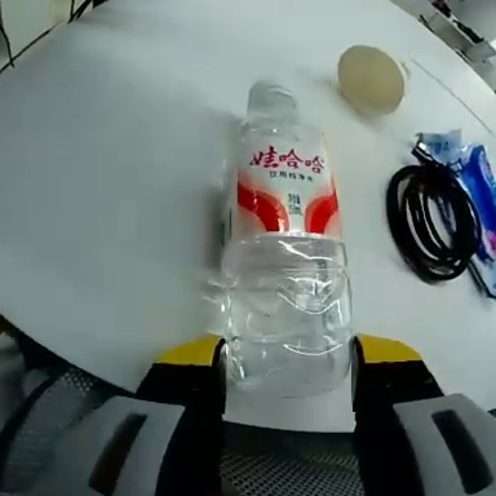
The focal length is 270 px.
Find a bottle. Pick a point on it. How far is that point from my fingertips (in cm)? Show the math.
Where the fingertips would meet: pixel (282, 324), depth ≈ 12.4 cm
Bottle: pixel (287, 335), depth ≈ 10.7 cm
Ahead = object depth - fingertip depth = 10.7 - 12.4 = -1.7 cm
Right of the fingertips ≈ 0.2 cm
Down from the fingertips ≈ -0.2 cm
Total distance = √(ahead² + right² + down²) = √((-1.7)² + 0.2² + (-0.2)²) = 1.7 cm
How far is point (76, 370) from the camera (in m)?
0.091
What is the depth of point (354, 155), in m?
0.228
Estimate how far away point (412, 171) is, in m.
0.236
